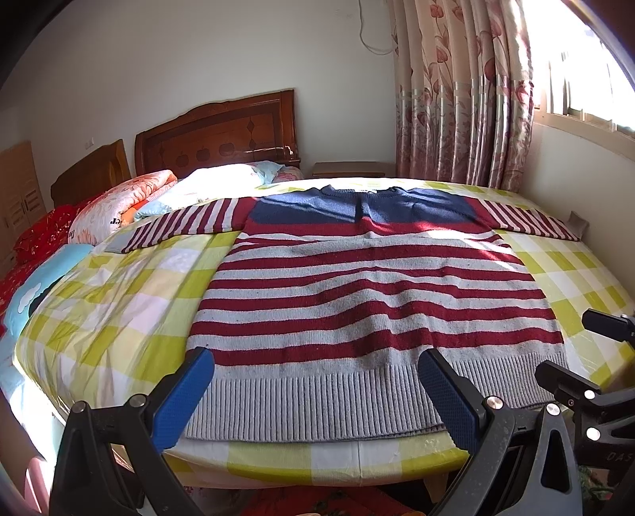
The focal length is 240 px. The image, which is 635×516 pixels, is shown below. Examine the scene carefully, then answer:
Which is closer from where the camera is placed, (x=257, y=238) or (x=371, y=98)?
(x=257, y=238)

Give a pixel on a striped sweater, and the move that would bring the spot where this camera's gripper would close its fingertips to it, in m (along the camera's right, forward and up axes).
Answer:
(369, 293), offset (0.046, 0.080, 0.019)

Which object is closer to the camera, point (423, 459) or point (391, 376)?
point (423, 459)

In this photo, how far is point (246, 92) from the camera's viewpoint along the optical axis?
139.3 cm

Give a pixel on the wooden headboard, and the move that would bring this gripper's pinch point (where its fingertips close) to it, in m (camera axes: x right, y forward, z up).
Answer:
(218, 134), offset (-0.737, 1.377, 1.097)

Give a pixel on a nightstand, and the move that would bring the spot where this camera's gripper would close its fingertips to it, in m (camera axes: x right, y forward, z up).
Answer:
(349, 168), offset (0.221, 1.384, 0.755)

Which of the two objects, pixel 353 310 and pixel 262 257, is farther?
pixel 262 257

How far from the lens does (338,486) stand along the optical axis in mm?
113

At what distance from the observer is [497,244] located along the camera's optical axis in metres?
0.276

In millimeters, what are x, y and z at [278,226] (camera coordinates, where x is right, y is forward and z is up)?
(-58, 362, 76)

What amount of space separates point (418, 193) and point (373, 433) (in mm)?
443

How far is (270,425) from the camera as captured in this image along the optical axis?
139mm

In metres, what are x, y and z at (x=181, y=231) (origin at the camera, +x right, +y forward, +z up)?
(-0.235, 0.377, 0.078)

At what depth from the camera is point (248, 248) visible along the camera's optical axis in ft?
0.993

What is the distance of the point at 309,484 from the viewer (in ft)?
0.373

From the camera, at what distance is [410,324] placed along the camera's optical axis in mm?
187

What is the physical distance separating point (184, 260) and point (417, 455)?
340 mm

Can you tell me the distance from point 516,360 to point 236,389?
23.1 centimetres

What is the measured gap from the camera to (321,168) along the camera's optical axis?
154.7cm

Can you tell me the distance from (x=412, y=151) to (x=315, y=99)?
0.797 metres
